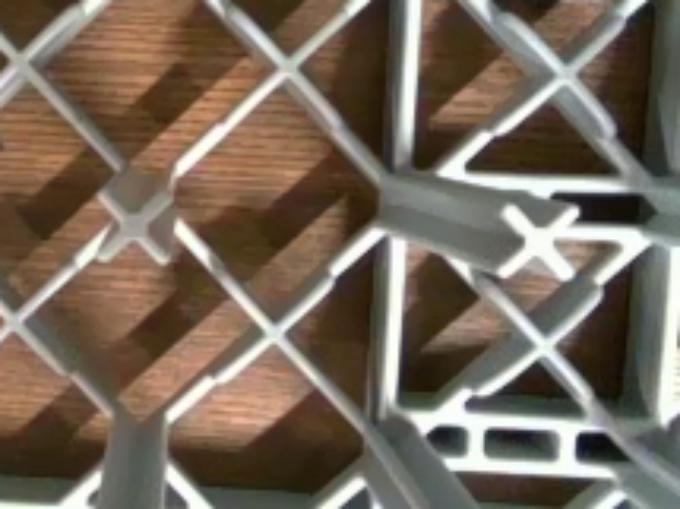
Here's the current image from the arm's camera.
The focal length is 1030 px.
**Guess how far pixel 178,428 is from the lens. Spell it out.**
Two hundred thirty-four millimetres

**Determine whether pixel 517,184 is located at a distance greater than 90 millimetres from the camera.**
Yes

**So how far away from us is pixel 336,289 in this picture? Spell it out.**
Two hundred thirty-four millimetres

